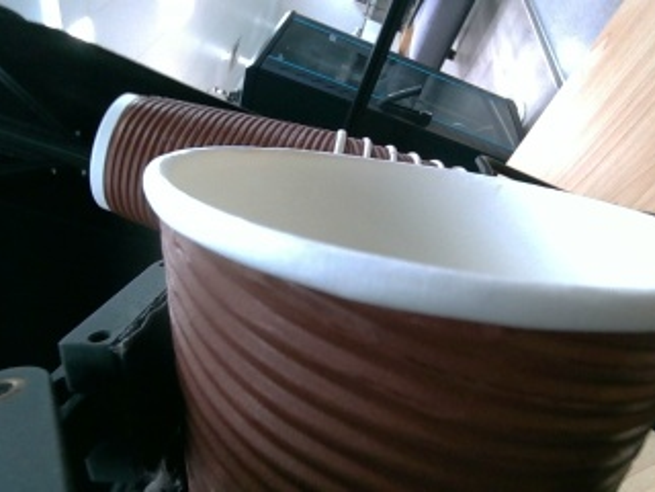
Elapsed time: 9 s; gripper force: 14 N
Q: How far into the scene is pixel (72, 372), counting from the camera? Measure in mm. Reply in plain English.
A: Pixel (72, 372) is at a depth of 68 millimeters.
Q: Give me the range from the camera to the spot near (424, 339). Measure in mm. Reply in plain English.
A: The distance between the camera and the spot near (424, 339) comes out to 46 millimeters.
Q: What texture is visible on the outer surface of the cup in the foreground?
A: Ridged, with slanting ripples
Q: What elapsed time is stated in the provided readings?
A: The stated elapsed time is 9 s.
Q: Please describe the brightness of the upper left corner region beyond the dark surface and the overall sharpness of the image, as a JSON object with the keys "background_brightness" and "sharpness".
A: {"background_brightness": "bright", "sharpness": "slightly soft"}
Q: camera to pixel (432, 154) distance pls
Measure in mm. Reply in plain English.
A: Measured from the camera, pixel (432, 154) is 1509 millimeters away.
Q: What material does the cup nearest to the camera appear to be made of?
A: The nearest cup appears to be made of paper or cardboard.
